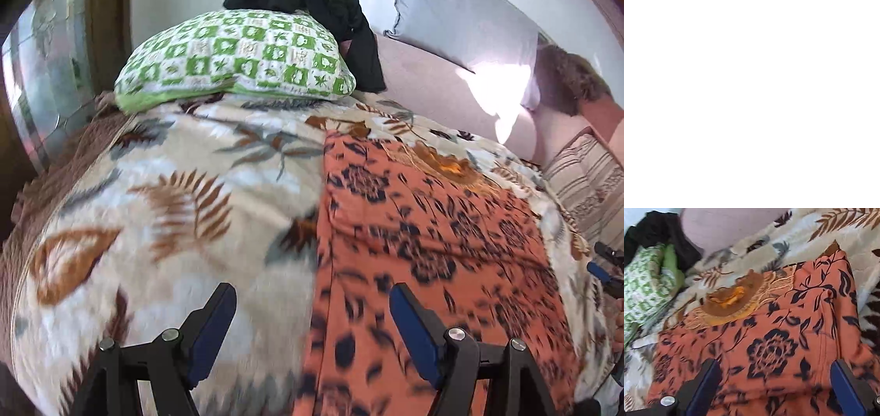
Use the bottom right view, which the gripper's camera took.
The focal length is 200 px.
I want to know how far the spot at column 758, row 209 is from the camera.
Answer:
0.471 meters
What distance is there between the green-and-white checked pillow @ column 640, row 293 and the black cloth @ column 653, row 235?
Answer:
0.214 meters
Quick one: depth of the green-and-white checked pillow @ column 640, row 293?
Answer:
0.553 meters
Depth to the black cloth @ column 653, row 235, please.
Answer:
0.604 meters
